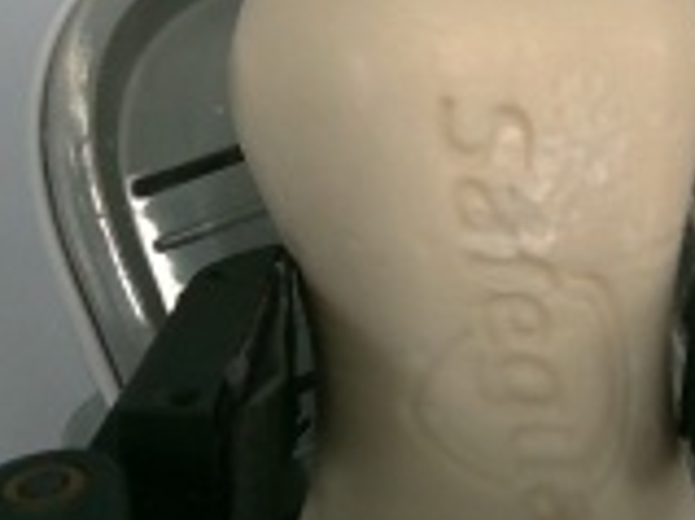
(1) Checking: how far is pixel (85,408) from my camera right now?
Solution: 16.4 cm
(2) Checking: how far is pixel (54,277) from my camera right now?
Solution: 16.8 cm
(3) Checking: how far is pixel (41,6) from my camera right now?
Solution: 17.3 cm
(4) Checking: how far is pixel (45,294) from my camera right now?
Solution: 16.8 cm
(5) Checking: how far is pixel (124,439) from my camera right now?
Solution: 7.2 cm
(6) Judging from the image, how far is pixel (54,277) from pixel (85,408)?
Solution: 2.3 cm
